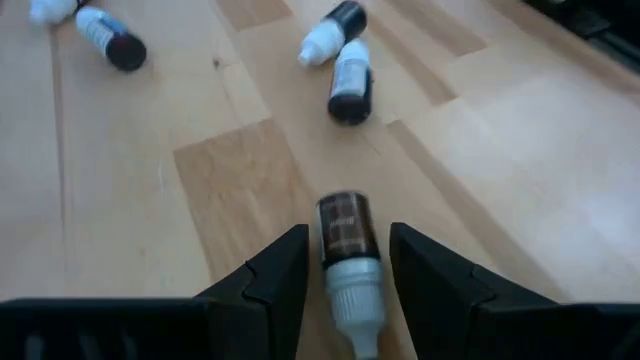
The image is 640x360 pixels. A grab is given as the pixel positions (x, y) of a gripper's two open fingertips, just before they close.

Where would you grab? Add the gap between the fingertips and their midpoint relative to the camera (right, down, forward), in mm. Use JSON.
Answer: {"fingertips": [[300, 97], [392, 86]], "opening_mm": 45, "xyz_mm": [12, -43, 152]}

